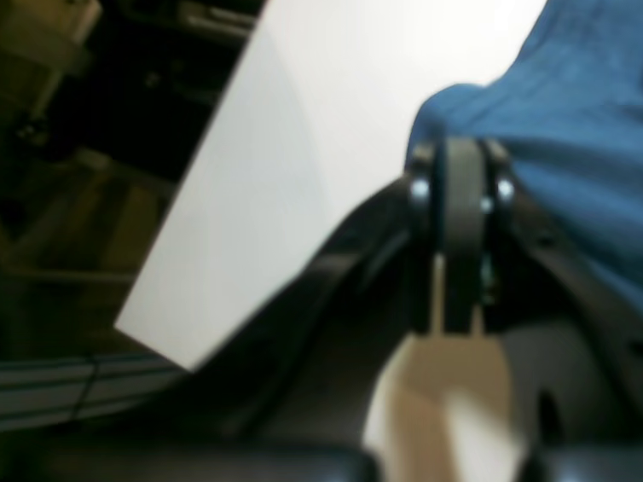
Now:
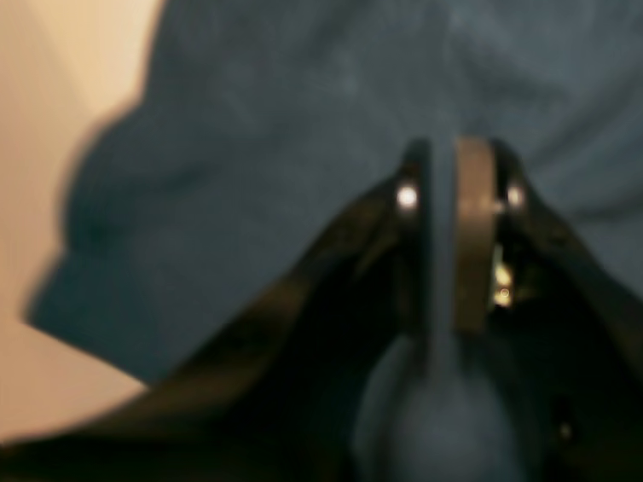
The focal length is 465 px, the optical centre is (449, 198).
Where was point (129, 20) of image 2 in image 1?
[353, 76]
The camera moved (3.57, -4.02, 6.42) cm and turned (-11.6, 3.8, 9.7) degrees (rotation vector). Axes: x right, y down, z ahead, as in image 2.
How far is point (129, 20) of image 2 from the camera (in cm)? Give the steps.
Match in image 1: (353, 76)
Lens distortion: small
Without the rotation = (353, 76) rotated by (11.6, -3.8, -9.7) degrees = (282, -12)
Disparity in x = 282 - 129 = 153 px
Pixels from centre = 282 - 449 = -167 px
Depth = (focal length * move right - pixels from centre * move ahead) / disparity = (465 * 3.57 - (-167) * 6.42) / 153 = (1660.05 - (-1072.14)) / 153 = 2732.19 / 153 = 17.9 cm
